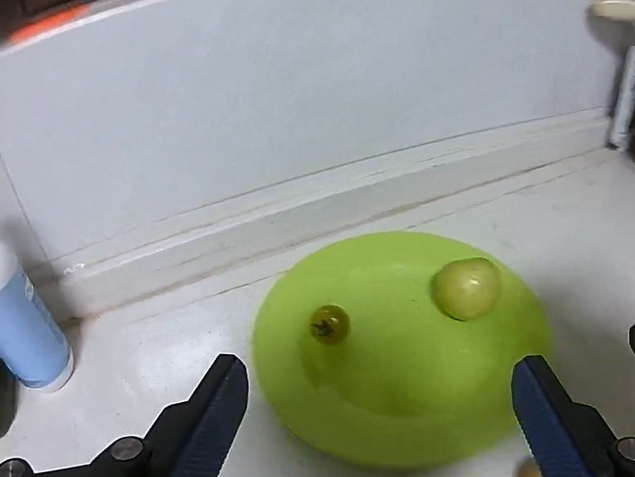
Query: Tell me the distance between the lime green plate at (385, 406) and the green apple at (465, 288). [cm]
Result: I'd say 10.4 centimeters.
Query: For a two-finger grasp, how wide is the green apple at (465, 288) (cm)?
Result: Somewhere near 5.4 centimeters.
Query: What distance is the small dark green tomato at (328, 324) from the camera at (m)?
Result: Close to 0.314 meters.
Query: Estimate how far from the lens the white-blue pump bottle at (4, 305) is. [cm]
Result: About 22.1 centimeters.
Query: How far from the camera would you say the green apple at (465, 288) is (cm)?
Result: 32.2 centimeters, roughly.
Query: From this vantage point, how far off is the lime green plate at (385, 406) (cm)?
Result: Depth: 28.5 centimeters.
